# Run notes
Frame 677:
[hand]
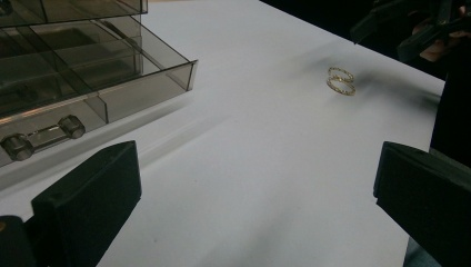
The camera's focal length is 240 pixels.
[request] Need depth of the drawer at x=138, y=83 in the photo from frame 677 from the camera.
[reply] Roughly 6.3 in from the viewpoint.
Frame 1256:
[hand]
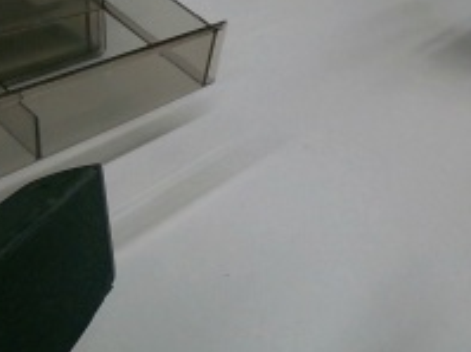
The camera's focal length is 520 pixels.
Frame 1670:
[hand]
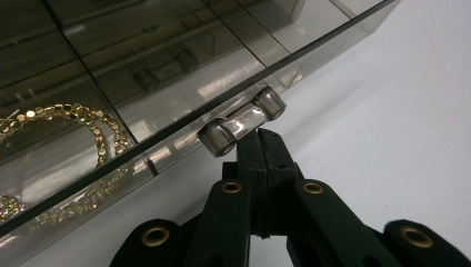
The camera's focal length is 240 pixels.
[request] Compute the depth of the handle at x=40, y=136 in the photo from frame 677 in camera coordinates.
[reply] The camera is 5.0 in from the handle at x=40, y=136 in the photo from frame 677.
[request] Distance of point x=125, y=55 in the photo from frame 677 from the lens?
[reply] It's 9.2 in away.
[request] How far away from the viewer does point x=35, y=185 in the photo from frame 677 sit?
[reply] It's roughly 6.1 in from the lens.
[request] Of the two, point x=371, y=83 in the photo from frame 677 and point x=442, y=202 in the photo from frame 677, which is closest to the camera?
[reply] That's point x=442, y=202 in the photo from frame 677.
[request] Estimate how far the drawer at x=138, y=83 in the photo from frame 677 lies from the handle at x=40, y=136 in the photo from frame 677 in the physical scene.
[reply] Roughly 2.4 in.
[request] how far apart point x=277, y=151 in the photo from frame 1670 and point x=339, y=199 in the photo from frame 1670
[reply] Straight line: 1.1 in.
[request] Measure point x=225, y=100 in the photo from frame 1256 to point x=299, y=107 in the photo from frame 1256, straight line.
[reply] That's roughly 1.5 in.
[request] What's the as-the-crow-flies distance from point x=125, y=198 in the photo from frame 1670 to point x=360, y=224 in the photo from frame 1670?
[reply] It's about 4.4 in.
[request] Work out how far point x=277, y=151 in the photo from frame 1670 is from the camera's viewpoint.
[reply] Roughly 3.5 in from the viewpoint.
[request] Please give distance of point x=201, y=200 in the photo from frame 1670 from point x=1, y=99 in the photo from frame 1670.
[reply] ~4.6 in
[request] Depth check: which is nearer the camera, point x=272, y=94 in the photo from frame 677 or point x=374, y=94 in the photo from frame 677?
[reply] Point x=272, y=94 in the photo from frame 677, it seems.
